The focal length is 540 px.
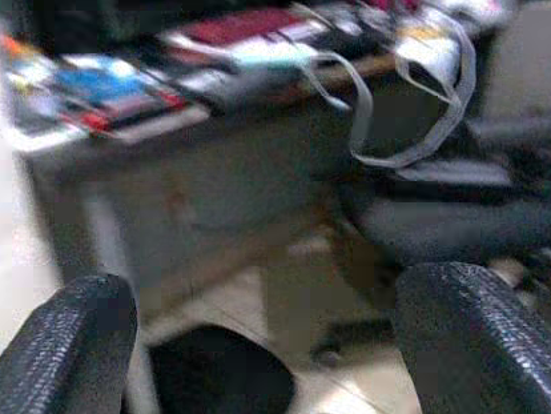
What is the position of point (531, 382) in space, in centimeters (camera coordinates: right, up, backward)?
(3.0, -2.0, -6.4)

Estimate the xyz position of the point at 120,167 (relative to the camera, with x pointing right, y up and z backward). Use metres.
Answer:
(-0.181, 0.046, -0.626)

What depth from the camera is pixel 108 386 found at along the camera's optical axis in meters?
0.079

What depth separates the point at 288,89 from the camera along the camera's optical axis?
0.783m

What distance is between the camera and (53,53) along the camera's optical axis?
0.920 metres

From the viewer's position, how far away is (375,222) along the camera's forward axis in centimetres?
99.7

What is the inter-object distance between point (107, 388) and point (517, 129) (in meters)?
0.859

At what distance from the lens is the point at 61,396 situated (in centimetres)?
6.1

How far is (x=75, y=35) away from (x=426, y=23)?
69.0 cm

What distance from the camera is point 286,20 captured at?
1.092 metres

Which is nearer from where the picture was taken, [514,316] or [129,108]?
[514,316]

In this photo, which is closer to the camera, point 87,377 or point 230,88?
point 87,377

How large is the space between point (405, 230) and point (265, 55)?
37.2cm

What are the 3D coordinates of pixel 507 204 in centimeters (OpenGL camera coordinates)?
(39.7, 0.3, -97.0)

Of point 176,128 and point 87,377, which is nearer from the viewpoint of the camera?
point 87,377

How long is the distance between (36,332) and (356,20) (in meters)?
1.167

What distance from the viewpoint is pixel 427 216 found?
3.109ft

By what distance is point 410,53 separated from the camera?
0.986 meters

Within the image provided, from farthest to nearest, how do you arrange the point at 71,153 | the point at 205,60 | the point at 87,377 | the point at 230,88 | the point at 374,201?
the point at 374,201 > the point at 205,60 > the point at 230,88 > the point at 71,153 > the point at 87,377

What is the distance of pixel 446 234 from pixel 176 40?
60.0 cm

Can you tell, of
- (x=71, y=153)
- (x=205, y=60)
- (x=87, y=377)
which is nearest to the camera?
(x=87, y=377)

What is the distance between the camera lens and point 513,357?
6.8 centimetres

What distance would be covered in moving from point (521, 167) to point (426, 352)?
0.999 metres
